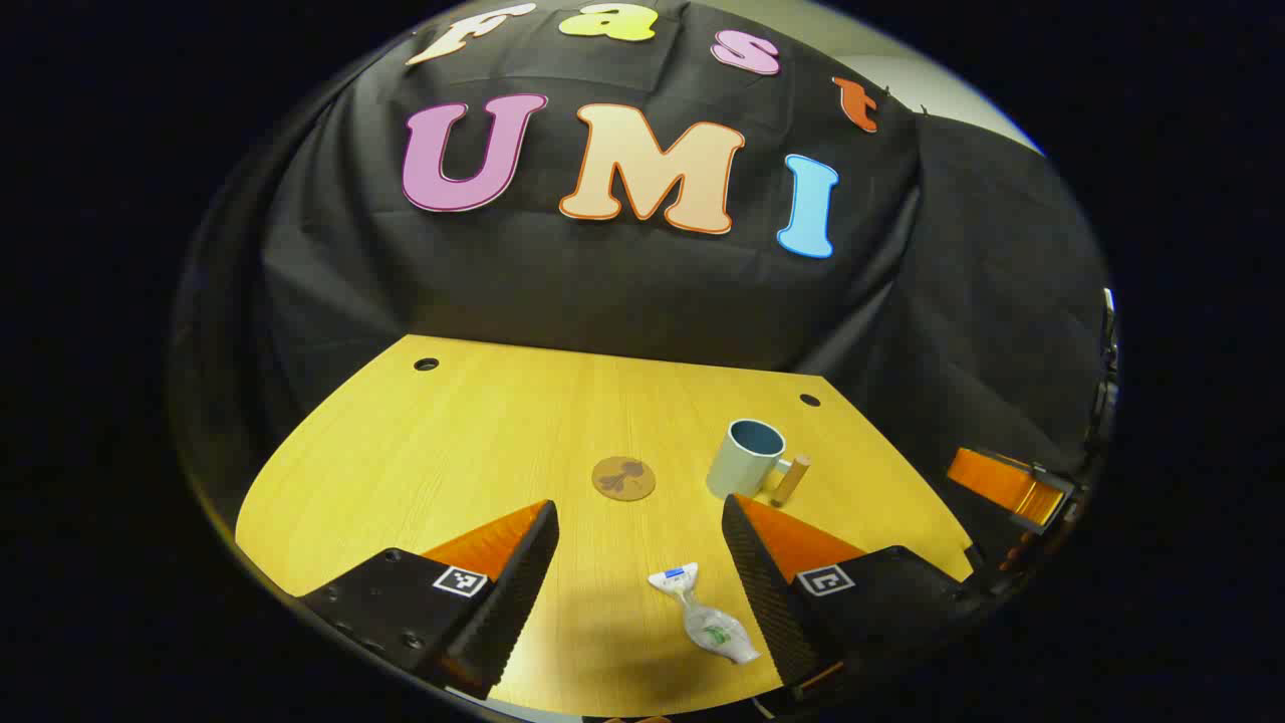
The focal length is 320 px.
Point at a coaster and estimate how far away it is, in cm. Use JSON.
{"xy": [623, 478], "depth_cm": 38.9}
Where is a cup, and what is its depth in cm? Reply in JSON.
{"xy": [745, 459], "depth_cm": 33.4}
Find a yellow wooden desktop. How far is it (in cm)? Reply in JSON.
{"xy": [452, 442], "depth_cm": 37.0}
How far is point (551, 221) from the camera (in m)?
0.52
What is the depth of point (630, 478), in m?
0.39
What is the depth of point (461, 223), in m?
0.48
